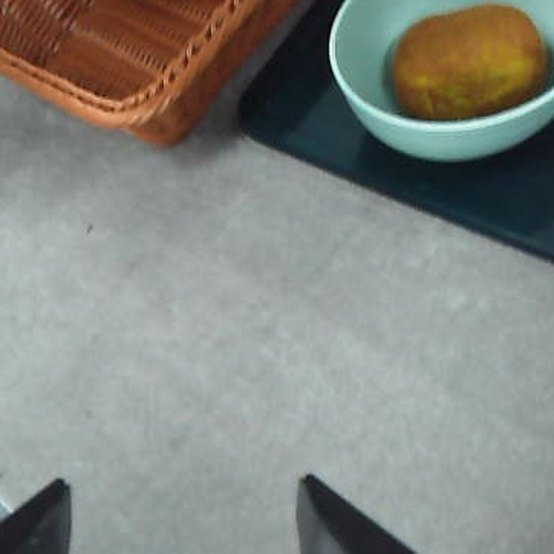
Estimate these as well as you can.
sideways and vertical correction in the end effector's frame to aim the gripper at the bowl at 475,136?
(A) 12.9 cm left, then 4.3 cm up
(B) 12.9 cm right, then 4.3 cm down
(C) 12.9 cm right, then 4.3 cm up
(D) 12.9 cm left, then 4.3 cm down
C
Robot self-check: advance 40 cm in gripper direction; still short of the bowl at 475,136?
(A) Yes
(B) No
B
